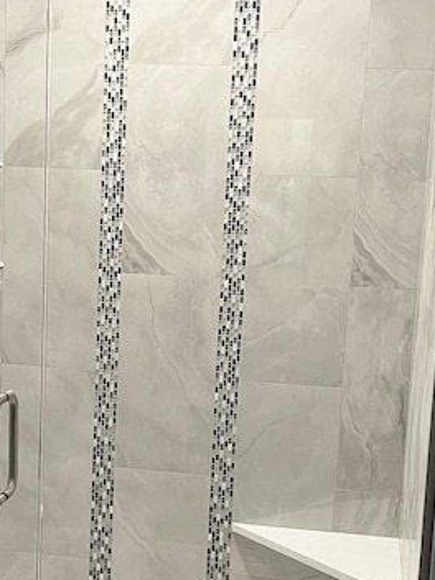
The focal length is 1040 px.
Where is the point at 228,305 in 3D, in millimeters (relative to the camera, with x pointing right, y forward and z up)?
(27, 2736, -43)

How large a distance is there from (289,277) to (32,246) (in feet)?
2.35

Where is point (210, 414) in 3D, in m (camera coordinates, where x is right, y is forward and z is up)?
(-0.02, 2.75, -0.33)

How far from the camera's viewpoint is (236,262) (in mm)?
2712

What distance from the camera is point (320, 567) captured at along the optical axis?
2.69 metres

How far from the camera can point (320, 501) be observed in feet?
8.89

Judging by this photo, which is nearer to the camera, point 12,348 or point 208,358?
point 12,348

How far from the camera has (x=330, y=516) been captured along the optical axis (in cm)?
271

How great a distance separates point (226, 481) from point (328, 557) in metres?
0.33

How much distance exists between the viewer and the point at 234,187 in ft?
8.84

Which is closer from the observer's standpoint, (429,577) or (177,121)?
(429,577)

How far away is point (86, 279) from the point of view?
8.64 ft

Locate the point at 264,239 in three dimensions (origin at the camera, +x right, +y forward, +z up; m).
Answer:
(0.12, 2.69, 0.13)

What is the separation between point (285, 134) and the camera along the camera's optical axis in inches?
104

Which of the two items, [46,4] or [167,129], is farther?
[167,129]

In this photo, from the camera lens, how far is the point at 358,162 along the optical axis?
8.55 ft

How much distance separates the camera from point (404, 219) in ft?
8.49

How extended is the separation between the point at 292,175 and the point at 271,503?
2.82 feet

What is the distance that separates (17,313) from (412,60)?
108cm

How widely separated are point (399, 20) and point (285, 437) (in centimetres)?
106

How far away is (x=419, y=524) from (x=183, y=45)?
132 centimetres
